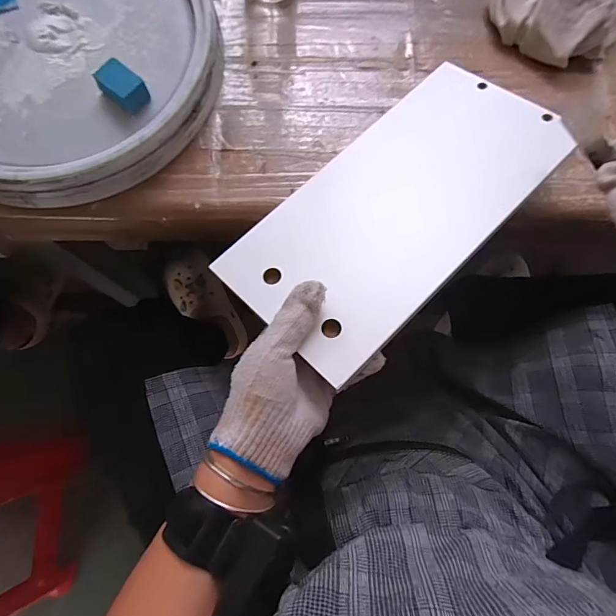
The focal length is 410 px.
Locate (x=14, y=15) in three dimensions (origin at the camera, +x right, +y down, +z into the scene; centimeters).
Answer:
(-26.5, -26.4, 36.4)

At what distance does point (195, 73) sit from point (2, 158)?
0.569 ft

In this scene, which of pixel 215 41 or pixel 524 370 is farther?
pixel 524 370

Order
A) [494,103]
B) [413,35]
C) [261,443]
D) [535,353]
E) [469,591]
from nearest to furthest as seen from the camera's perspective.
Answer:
1. [469,591]
2. [261,443]
3. [494,103]
4. [413,35]
5. [535,353]

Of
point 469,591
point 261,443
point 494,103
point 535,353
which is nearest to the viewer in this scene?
point 469,591

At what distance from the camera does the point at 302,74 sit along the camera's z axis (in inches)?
15.69

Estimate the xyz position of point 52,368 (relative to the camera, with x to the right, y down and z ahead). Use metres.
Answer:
(-0.651, 0.156, 1.016)

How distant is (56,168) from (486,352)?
18.77 inches

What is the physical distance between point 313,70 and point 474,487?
0.417m

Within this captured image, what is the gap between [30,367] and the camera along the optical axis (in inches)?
37.61

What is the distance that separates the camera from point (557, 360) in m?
0.441

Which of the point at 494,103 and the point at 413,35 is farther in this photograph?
the point at 413,35

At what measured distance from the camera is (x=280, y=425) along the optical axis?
0.276m

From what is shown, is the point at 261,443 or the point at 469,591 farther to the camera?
the point at 261,443

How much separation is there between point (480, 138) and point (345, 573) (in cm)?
35.2

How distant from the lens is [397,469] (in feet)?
1.246

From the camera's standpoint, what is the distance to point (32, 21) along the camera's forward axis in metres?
0.364

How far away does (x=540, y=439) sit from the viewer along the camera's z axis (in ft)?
1.355

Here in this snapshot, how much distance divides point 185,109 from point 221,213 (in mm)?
89

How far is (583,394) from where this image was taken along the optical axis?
16.31 inches

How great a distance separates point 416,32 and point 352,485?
17.46 inches

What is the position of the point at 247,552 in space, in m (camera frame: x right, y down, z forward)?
(-0.036, 0.144, 0.236)

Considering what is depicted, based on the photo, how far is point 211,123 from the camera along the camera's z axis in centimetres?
37.8
